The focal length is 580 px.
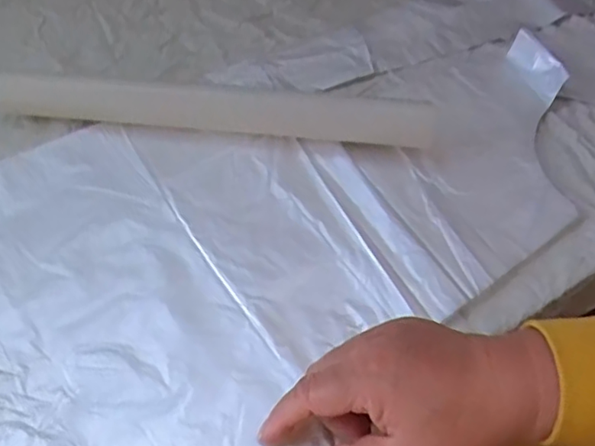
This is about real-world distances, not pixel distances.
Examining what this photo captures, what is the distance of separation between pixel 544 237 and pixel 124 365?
31.7 centimetres

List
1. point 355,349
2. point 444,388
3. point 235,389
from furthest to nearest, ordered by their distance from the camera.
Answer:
point 235,389 > point 355,349 > point 444,388

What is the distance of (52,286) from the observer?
402mm

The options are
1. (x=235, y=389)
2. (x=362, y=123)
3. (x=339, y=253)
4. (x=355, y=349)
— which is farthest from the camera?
(x=362, y=123)

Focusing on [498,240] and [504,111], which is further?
[504,111]

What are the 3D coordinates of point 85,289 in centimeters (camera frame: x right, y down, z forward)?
(-14.6, 4.6, 40.2)

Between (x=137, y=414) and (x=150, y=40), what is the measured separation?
0.371 metres

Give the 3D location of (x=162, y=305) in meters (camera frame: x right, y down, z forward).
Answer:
(-0.092, 0.056, 0.397)

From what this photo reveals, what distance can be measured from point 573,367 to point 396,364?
0.090m

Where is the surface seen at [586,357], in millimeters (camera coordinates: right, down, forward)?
(148, 69, 298)

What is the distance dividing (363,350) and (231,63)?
0.334 meters

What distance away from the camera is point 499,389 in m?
0.296

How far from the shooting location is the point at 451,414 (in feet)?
0.961

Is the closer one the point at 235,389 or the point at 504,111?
the point at 235,389

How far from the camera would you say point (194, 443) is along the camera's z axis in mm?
345

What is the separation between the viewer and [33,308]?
390mm

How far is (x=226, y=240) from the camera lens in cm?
42.8

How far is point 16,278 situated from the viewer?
40.2 cm

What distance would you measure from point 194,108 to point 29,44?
20.4 centimetres

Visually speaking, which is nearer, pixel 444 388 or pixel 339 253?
pixel 444 388

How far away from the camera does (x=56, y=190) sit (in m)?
0.453

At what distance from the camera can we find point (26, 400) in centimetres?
35.0

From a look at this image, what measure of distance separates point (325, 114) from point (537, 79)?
195 mm
